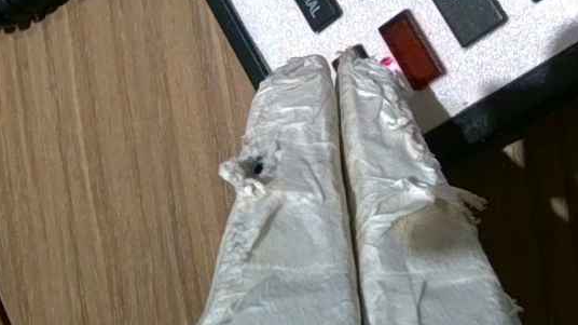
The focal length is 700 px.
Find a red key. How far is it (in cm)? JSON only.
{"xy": [410, 49], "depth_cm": 13.6}
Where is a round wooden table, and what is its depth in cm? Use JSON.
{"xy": [97, 183], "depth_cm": 21.9}
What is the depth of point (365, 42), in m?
0.142
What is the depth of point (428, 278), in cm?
8.6
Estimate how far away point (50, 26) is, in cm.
22.4
